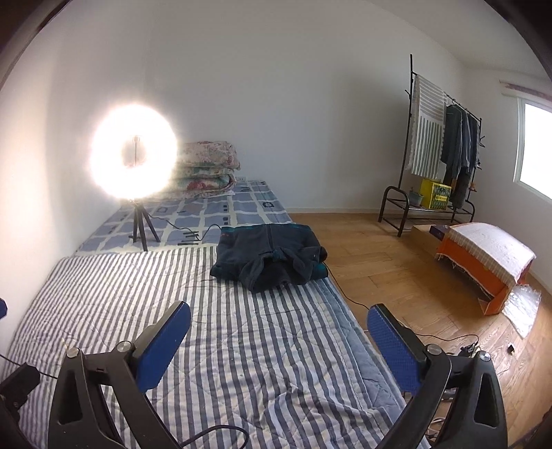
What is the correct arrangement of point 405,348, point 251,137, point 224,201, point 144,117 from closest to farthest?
point 405,348, point 144,117, point 224,201, point 251,137

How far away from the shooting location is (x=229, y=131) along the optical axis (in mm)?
1572

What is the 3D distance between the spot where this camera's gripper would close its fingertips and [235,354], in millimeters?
301

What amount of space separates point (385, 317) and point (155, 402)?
1.252 feet

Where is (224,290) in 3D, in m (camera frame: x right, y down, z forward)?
(-0.133, 0.129, 0.518)

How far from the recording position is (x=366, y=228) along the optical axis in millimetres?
1680

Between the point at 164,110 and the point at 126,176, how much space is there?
48.73 inches

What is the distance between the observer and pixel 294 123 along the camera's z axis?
1.63 meters

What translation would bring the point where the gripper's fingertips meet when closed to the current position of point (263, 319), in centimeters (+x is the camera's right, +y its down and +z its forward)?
(-3.0, 13.7, 31.0)

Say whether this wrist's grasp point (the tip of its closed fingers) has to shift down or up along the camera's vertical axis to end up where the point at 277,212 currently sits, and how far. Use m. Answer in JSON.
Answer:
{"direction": "up", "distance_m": 0.173}

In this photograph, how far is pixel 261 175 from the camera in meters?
1.79

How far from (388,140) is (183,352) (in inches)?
92.42

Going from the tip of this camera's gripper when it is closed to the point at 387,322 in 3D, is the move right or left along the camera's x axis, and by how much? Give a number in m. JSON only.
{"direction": "right", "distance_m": 0.054}

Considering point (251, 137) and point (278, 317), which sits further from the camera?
point (251, 137)

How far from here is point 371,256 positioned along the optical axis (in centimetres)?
129.9

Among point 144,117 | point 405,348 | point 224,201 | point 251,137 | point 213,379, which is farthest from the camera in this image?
point 251,137

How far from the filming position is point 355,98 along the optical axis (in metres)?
1.57

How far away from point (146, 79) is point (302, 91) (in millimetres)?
1377

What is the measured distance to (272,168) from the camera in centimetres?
178.0

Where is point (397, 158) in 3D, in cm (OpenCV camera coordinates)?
(131.7, -88.4, 191.1)

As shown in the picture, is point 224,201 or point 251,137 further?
point 251,137

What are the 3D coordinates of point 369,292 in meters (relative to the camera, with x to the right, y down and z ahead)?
(0.482, 0.274, 0.998)

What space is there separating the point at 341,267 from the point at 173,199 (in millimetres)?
1079

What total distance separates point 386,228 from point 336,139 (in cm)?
93.9

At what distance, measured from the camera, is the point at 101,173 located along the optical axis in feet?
1.75

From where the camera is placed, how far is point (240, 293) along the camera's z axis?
0.51 m

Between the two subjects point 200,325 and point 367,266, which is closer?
point 200,325
